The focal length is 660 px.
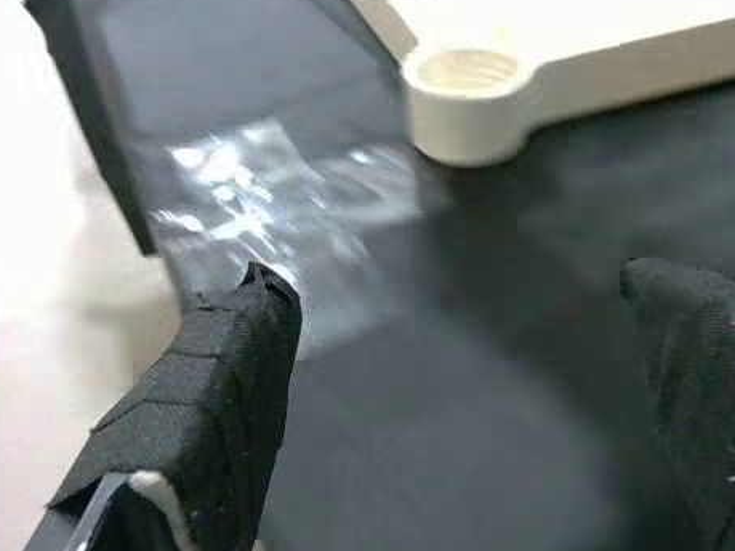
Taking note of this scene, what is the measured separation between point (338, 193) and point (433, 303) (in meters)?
0.077

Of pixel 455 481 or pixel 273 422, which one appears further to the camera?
pixel 455 481

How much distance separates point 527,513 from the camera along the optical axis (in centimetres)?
16.7

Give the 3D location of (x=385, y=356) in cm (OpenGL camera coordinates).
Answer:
(0.6, -2.6, -21.1)

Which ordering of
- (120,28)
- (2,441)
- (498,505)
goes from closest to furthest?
1. (498,505)
2. (120,28)
3. (2,441)

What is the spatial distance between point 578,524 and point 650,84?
213 millimetres

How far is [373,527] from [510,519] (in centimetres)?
3.4

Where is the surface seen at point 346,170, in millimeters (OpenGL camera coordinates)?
(-9, 47, -290)

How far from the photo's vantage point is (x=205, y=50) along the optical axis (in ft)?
1.317

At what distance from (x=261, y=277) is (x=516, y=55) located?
21.7cm

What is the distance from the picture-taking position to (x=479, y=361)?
0.205 meters

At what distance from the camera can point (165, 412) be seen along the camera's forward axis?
7.0 centimetres

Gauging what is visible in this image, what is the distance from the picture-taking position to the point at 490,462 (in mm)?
179

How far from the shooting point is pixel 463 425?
0.188m

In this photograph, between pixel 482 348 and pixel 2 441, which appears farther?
pixel 2 441

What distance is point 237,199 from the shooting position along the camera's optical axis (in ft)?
0.924

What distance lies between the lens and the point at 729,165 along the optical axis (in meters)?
0.264

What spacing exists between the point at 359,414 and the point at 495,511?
48 mm

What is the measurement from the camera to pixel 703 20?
27.7cm

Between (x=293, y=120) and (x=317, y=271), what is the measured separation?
0.114 metres

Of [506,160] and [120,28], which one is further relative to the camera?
[120,28]

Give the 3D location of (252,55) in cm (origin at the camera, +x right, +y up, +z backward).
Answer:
(-6.9, 13.2, -39.0)

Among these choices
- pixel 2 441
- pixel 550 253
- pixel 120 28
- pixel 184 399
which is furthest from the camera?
pixel 2 441
